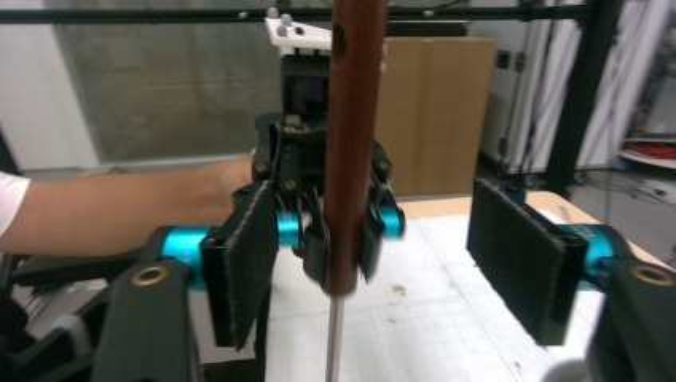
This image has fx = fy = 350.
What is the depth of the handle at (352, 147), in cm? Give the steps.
Physical size ≈ 1.7 cm
Edge pixels: (326, 146), (371, 148)
Size in pixels = √((371 - 326)² + (148 - 146)²) = 45 px
Depth = focal length · physical size / size in pixels = 350 · 1.7 / 45 = 13.2 cm
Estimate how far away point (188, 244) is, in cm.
7.4
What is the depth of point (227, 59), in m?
2.378
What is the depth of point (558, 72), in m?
1.582
